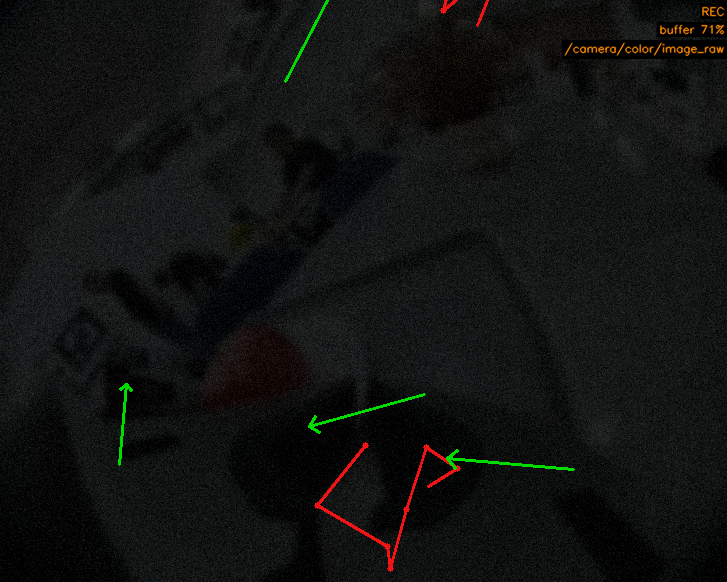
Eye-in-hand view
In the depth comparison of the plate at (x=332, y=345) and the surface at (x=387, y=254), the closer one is the plate at (x=332, y=345).
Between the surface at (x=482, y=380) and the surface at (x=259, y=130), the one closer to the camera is the surface at (x=482, y=380).
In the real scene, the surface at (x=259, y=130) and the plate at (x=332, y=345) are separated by 538.5 cm, point to point.
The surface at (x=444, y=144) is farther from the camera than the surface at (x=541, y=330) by 37.1 cm.
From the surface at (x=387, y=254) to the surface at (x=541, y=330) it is 19.5 cm.
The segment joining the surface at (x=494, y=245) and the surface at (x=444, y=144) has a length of 50.9 cm.
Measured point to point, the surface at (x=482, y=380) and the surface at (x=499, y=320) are 4.0 cm apart.
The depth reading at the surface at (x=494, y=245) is 13.4 cm.
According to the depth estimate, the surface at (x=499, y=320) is 11.3 cm from the camera.
